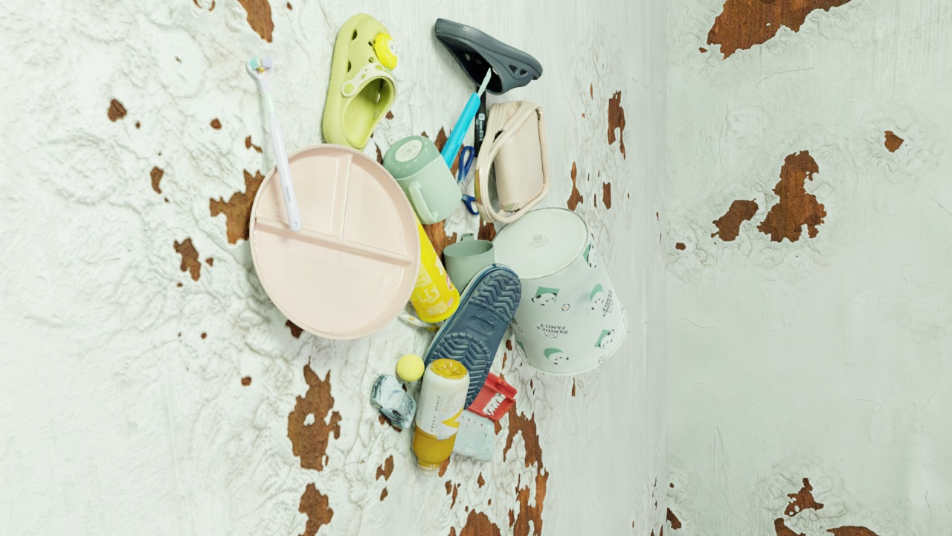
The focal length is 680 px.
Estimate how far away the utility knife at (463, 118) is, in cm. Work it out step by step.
Edge pixels: (489, 67), (445, 163)
Physical span parallel to the image plane: about 16.8 cm
Span in pixels = sqrt((489 - 445)^2 + (163 - 67)^2) = 106 px
Depth = focal length * physical span / span in pixels = 680 * 16.8 / 106 = 107.8 cm
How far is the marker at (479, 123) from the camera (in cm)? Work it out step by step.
Edge pixels: (483, 92), (477, 156)
Physical span parallel to the image plane: about 11.3 cm
Span in pixels = sqrt((483 - 477)^2 + (156 - 92)^2) = 64 px
Depth = focal length * physical span / span in pixels = 680 * 11.3 / 64 = 120.1 cm
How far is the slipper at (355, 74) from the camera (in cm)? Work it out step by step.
Edge pixels: (373, 17), (352, 147)
Physical span parallel to the image plane: about 16.7 cm
Span in pixels = sqrt((373 - 352)^2 + (147 - 17)^2) = 132 px
Depth = focal length * physical span / span in pixels = 680 * 16.7 / 132 = 86.0 cm
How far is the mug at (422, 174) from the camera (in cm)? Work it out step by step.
Edge pixels: (399, 140), (449, 217)
Physical span parallel to the image plane: about 12.9 cm
Span in pixels = sqrt((449 - 399)^2 + (217 - 140)^2) = 92 px
Depth = focal length * physical span / span in pixels = 680 * 12.9 / 92 = 95.3 cm
